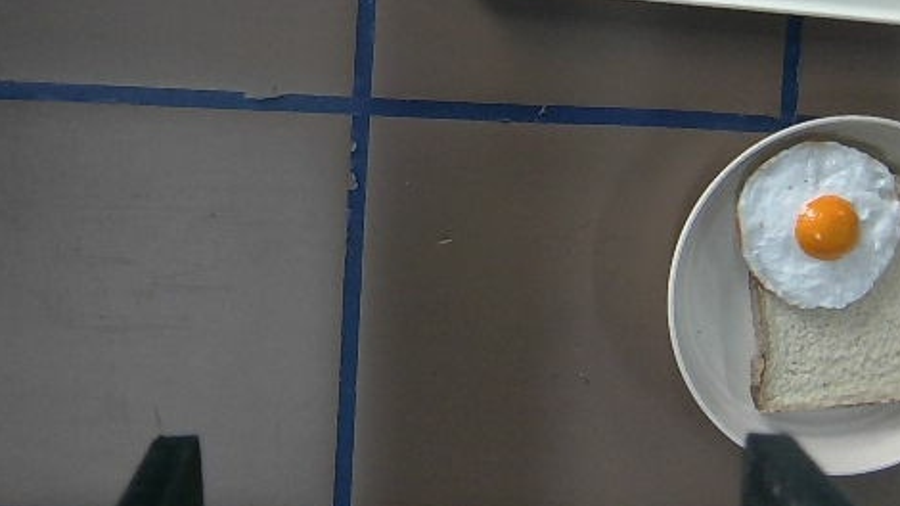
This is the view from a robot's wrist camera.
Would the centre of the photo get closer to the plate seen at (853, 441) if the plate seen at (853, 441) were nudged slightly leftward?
yes
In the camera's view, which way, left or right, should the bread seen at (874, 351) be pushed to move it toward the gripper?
left
